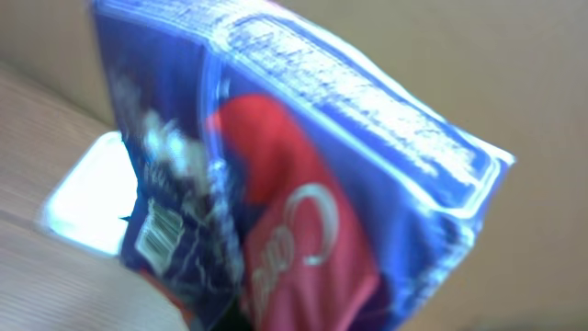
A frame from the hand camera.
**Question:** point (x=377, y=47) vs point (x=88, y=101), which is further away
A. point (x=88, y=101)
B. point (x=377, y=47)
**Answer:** A

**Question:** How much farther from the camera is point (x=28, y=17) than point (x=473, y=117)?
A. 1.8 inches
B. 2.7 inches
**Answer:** B

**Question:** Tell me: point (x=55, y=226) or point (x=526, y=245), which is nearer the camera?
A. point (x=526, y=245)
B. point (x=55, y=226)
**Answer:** B

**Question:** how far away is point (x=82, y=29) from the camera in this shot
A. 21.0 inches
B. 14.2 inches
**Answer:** B

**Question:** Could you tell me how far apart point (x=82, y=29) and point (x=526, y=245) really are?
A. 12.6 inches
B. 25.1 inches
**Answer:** B

